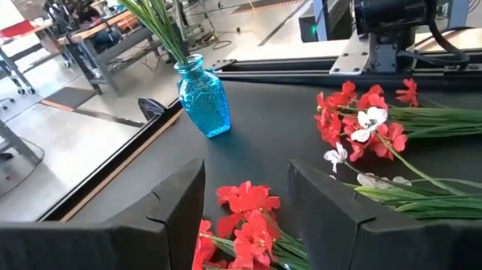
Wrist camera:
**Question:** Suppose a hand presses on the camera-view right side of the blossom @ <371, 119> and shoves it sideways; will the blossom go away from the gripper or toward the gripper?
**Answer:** Toward the gripper.

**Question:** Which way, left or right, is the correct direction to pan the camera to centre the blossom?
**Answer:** Right.

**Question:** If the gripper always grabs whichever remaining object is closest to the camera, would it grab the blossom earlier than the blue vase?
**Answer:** Yes.

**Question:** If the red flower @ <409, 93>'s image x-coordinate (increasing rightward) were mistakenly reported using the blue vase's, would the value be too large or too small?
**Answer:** Too small.

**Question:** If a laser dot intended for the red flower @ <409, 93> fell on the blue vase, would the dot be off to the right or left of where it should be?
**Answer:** Left.

